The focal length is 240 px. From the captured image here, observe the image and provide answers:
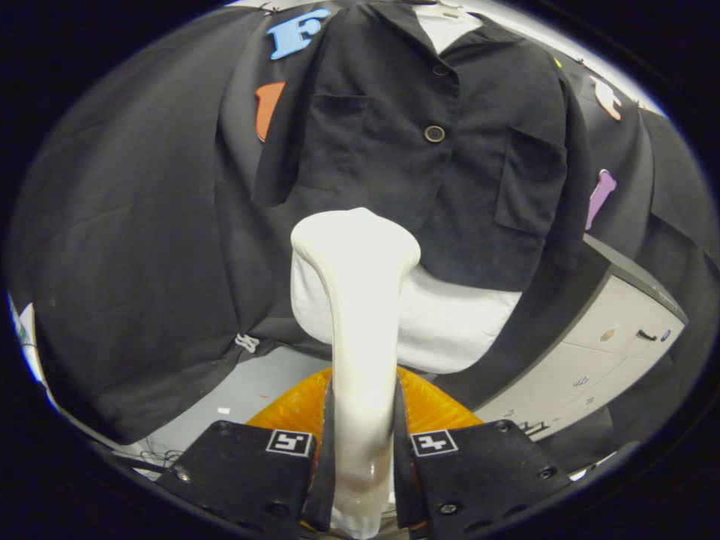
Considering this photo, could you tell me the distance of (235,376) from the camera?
3.497 feet

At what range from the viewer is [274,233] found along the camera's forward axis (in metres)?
0.896

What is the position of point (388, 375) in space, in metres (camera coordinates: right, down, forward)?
(0.014, 0.061, 0.111)

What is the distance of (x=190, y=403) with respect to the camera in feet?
2.569

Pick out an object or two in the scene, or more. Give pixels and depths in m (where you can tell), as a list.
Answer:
- white garment steamer [358, 315]: 0.127 m
- black short-sleeved shirt [421, 150]: 0.241 m
- pale cabinet [601, 358]

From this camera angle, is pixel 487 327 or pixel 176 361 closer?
pixel 487 327

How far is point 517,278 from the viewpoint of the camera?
0.278 meters

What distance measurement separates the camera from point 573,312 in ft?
0.842

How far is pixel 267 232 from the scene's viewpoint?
2.932 feet

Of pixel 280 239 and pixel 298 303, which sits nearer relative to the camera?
pixel 298 303

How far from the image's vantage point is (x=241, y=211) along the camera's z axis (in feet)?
2.641

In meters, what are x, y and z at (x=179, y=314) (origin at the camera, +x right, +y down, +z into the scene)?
(-0.762, 0.209, 0.788)

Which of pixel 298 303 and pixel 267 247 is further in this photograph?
pixel 267 247

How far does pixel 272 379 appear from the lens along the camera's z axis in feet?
3.663

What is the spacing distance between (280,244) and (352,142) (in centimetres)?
74.1

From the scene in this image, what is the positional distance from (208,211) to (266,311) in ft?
2.335

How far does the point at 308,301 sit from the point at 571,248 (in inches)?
16.44

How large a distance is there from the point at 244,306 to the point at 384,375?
117.8 centimetres
